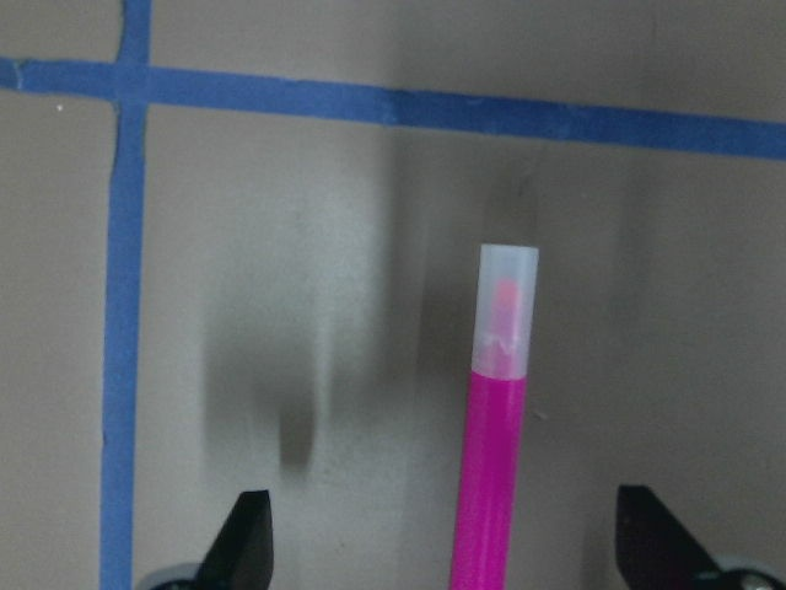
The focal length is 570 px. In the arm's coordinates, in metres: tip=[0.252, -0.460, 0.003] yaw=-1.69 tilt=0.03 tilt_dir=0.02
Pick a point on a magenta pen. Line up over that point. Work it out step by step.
Magenta pen: pixel (491, 467)
Where the gripper would land: (438, 486)
Gap right in the picture ~ 0.014 m
Gap up in the picture ~ 0.009 m
Picture right, in the arm's axes = (cos(yaw), sin(yaw)) = (cos(-1.69), sin(-1.69)) = (-0.119, -0.993)
Picture up, in the arm's axes = (-sin(yaw), cos(yaw)) = (0.993, -0.119)
Move = gap right * picture right + gap up * picture up = 0.014 * (-0.119, -0.993) + 0.009 * (0.993, -0.119) = (0.007, -0.015) m
Target = tip + move = (0.252, -0.460) + (0.007, -0.015) = (0.259, -0.475) m
Distance to move = sqrt(0.007**2 + (-0.015)**2) = 0.017 m
Lined up to begin with (within 0.02 m)? 0.017 < 0.02, so yes
